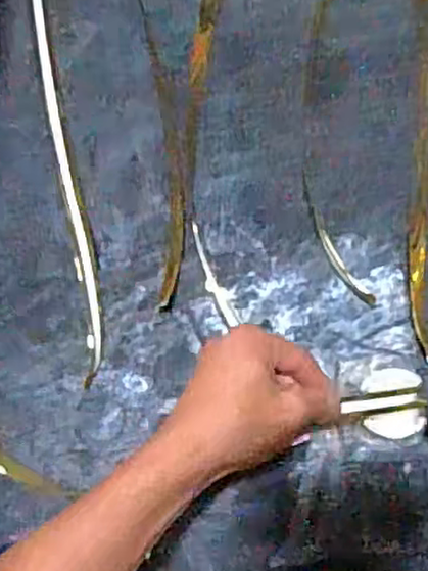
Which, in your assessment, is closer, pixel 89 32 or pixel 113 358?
pixel 113 358

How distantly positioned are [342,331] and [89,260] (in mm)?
198

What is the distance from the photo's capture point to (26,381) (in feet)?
1.731

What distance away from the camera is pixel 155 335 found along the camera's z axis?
20.88 inches

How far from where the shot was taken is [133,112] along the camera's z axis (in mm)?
580

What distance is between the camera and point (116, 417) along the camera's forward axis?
20.40 inches

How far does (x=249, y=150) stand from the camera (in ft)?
1.868

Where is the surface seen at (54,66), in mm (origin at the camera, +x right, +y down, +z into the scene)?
(-126, -170, 581)

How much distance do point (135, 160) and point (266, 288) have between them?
14.7cm

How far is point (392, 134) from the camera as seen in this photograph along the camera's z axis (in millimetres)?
556

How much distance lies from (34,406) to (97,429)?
0.052m

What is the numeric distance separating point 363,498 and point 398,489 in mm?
27

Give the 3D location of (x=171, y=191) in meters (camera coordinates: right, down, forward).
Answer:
(-0.034, -0.072, 0.561)

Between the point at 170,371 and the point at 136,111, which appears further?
the point at 136,111

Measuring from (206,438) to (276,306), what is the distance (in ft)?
0.584

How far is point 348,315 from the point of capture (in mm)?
524

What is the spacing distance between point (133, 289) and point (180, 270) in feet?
0.127

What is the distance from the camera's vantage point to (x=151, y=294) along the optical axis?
53.4 centimetres

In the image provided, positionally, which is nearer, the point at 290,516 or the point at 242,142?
the point at 290,516

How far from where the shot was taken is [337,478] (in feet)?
1.677

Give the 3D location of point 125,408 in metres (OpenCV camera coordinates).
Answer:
(-0.067, 0.093, 0.520)
